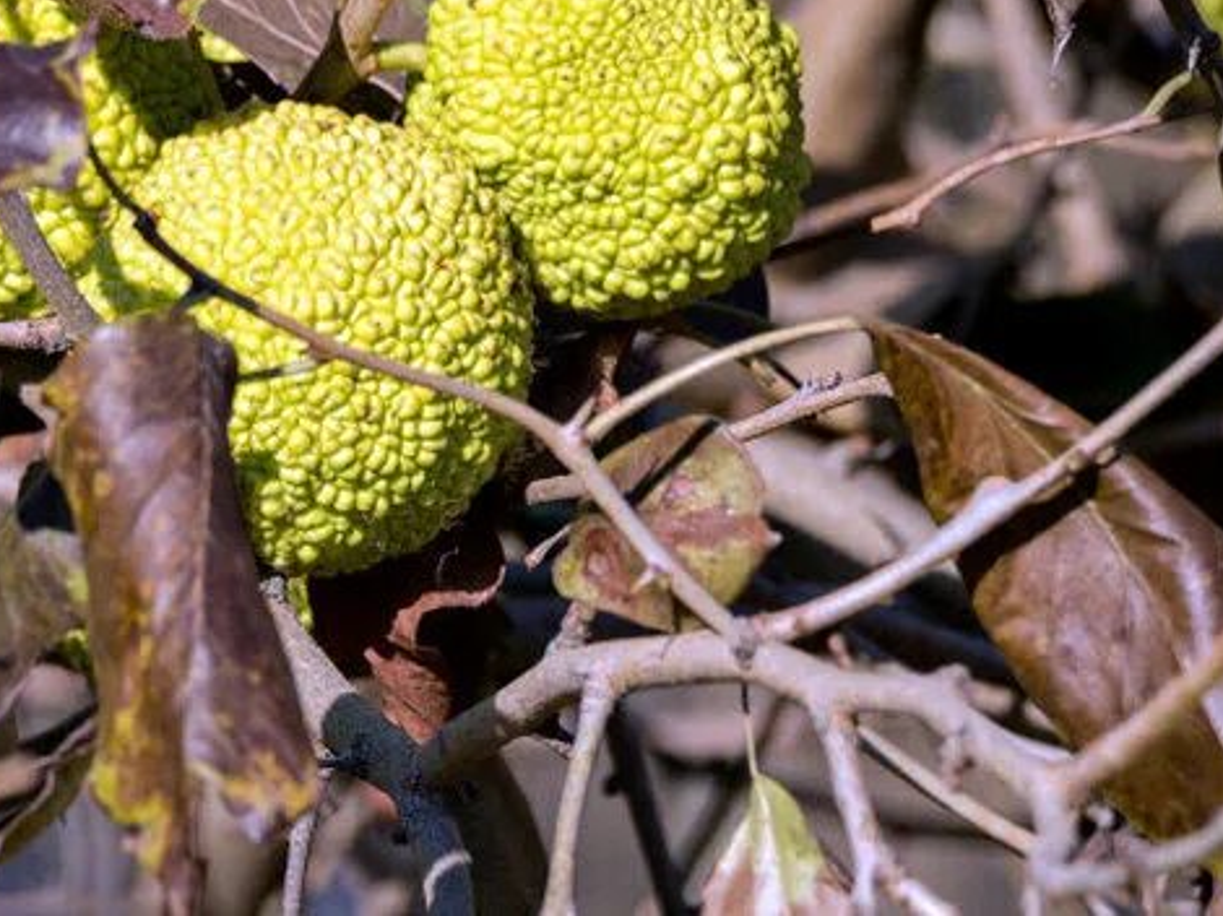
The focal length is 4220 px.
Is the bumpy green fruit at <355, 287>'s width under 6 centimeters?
No.

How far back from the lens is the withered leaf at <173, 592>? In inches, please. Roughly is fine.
Approx. 33 inches.

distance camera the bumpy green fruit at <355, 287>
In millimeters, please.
Approx. 923 millimeters.

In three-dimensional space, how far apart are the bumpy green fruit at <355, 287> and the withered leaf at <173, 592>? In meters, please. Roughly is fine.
Approx. 0.11 meters.

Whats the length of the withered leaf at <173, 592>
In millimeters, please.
Approx. 113 millimeters.

